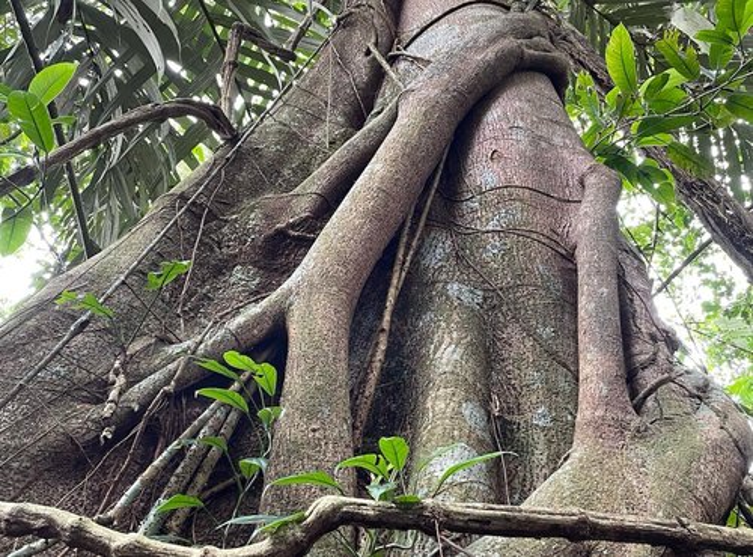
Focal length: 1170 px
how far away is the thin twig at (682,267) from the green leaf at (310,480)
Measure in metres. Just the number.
2.24
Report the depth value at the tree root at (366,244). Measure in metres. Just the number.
2.80
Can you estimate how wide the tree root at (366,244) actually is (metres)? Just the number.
0.14
